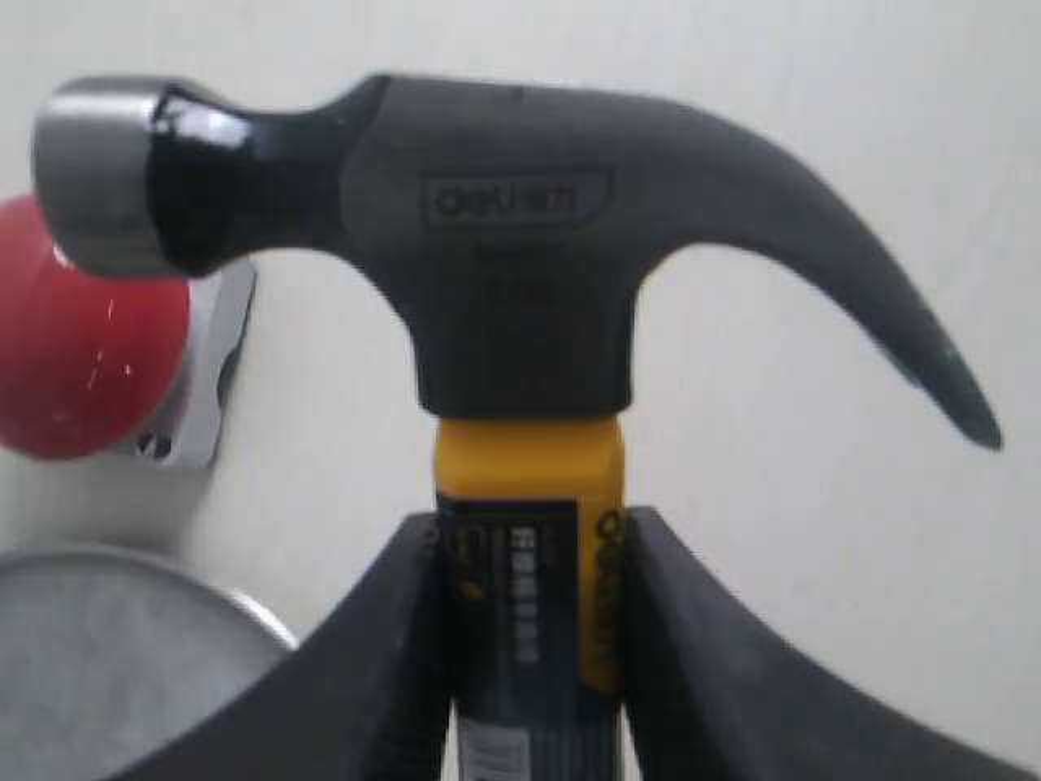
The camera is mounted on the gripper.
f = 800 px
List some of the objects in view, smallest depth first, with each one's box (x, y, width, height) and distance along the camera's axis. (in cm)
red round object: [0, 197, 190, 262]; 24.6 cm
gray plastic part: [114, 259, 143, 211]; 27.4 cm
gray metal plate: [0, 547, 291, 234]; 29.0 cm

